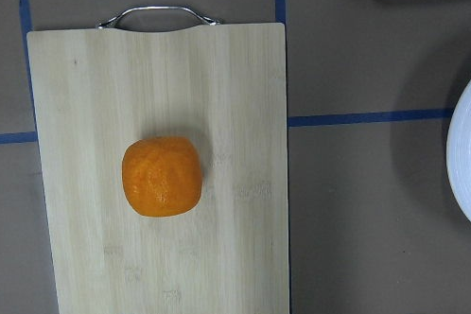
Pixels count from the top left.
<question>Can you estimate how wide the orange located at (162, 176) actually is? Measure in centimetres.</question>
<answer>7.0cm</answer>
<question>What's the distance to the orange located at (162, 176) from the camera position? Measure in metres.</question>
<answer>0.364m</answer>
